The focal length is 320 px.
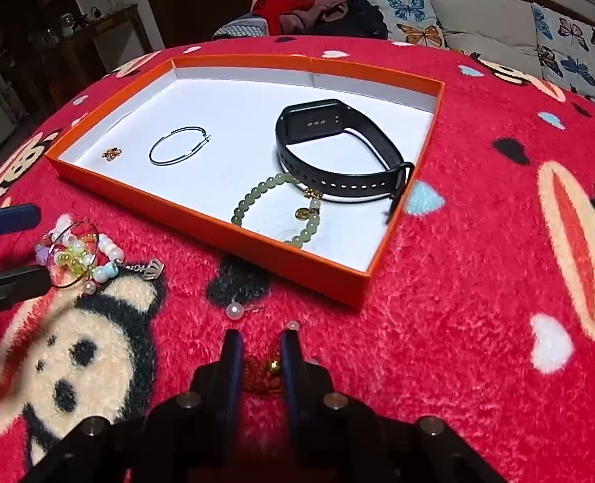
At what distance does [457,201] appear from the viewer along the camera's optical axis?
0.567 ft

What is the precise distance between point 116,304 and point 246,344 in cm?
7.7

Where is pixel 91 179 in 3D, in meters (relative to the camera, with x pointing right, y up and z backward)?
(-0.144, 0.046, -0.185)

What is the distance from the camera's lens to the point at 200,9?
5.947ft

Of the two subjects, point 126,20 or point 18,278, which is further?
point 126,20

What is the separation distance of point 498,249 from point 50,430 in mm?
257

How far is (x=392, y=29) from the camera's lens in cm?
120.0

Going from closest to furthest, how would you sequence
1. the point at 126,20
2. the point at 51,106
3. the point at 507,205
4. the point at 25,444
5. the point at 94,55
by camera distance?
1. the point at 25,444
2. the point at 507,205
3. the point at 126,20
4. the point at 51,106
5. the point at 94,55

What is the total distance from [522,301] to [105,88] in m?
0.581

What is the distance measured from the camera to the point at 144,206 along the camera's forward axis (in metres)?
0.165

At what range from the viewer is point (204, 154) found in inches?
8.48

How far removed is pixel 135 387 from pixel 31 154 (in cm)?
41.0

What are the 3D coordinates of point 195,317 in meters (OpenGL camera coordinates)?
(-0.047, -0.036, -0.139)

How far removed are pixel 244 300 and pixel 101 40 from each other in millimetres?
3132

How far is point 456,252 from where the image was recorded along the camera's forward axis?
0.151 meters

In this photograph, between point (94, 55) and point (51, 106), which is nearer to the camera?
point (51, 106)

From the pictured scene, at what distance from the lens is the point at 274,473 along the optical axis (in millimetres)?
94

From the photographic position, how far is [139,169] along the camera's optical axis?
217mm

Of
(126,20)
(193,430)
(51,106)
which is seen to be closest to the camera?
(193,430)

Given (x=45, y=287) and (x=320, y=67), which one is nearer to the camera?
(x=45, y=287)

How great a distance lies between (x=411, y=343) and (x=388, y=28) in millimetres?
1559

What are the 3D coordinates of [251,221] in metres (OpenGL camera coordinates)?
(-0.025, 0.011, -0.169)

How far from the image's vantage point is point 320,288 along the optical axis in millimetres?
134
